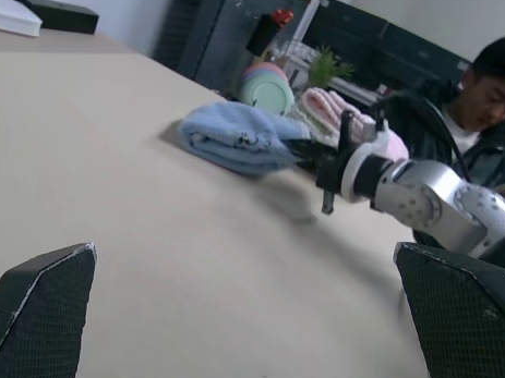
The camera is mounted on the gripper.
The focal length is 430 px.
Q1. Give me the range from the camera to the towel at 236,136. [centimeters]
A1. About 51.2 centimeters.

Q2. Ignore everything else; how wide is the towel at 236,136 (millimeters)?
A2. The towel at 236,136: about 141 millimeters.

